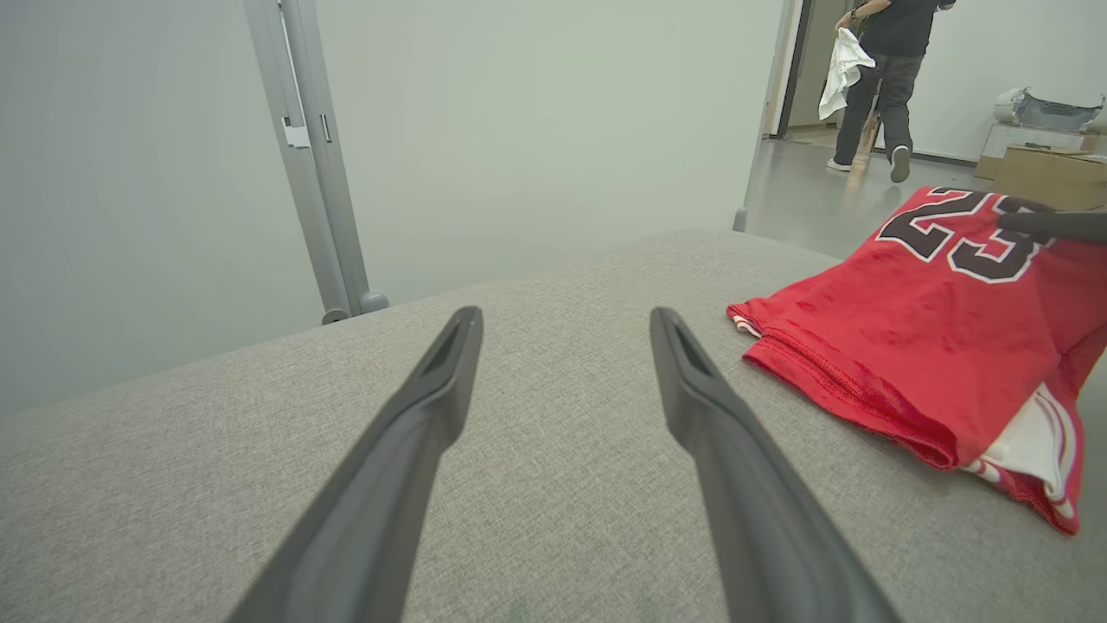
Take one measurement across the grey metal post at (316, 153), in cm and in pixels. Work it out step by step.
True size ~ 7.3 cm
Edge pixels: (282, 162), (340, 148)
Size in the image = sqrt((340 - 282)**2 + (162 - 148)**2) = 60 px
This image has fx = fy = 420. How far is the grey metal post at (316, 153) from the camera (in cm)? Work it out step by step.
Distance = focal length * true size / size in the image = 420 * 7.3 / 60 = 51.1 cm
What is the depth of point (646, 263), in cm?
45.3
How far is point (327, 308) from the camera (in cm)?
62.6
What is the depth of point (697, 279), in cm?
41.3
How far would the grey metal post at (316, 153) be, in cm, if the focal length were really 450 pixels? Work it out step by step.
Distance = focal length * true size / size in the image = 450 * 7.3 / 60 = 54.8 cm
